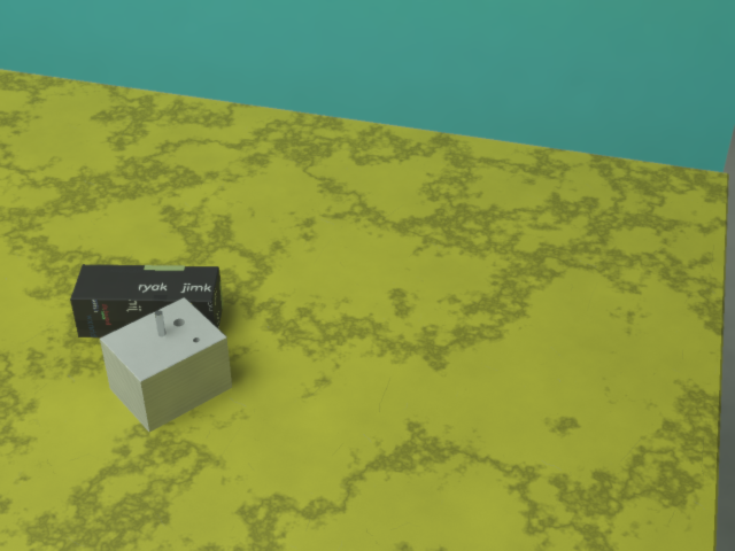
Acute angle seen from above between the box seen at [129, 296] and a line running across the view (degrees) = 1
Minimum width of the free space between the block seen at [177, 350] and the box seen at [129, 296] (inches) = 0.3
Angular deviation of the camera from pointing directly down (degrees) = 51
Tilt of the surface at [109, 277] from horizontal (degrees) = 0
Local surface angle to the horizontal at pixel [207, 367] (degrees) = 90
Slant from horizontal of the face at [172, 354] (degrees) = 0
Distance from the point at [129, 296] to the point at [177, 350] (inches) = 3.0
